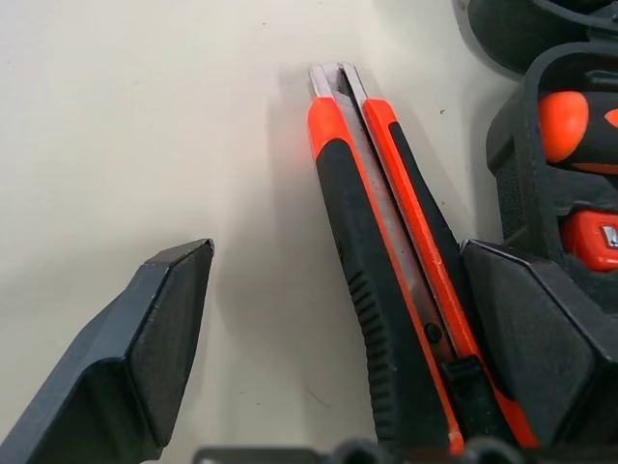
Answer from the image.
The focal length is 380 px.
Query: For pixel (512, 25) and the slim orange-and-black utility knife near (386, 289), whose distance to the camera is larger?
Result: Pixel (512, 25)
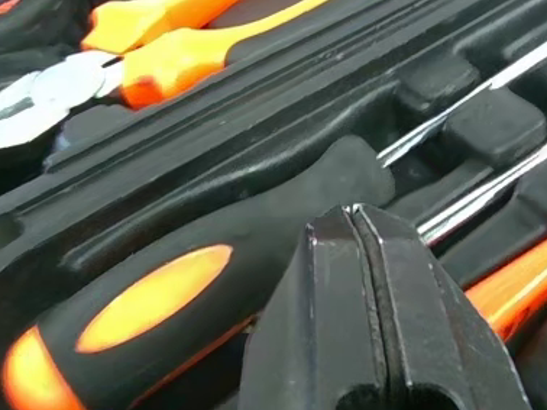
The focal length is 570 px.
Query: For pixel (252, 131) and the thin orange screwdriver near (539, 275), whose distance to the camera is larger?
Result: Pixel (252, 131)
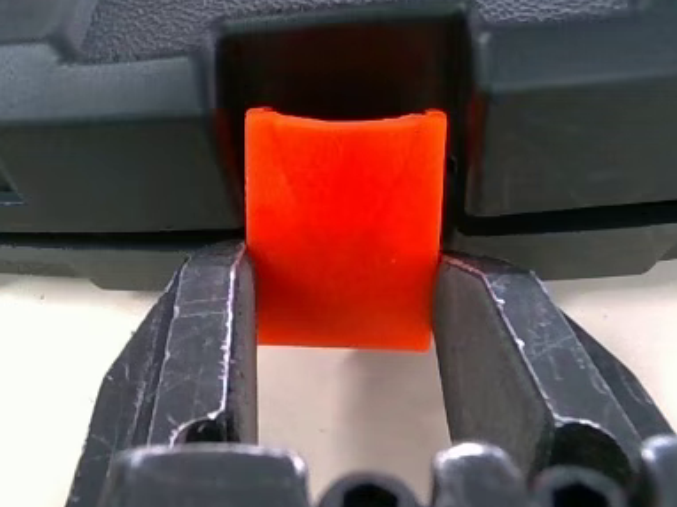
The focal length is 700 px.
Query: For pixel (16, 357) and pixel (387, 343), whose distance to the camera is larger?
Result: Pixel (16, 357)
